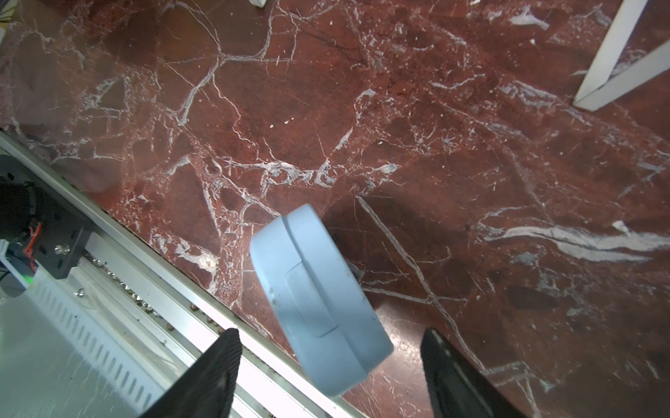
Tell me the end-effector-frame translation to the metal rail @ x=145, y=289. left 0.193 metres, down 0.094 metres, forward 0.119 metres
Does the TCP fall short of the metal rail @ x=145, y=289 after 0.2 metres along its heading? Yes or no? no
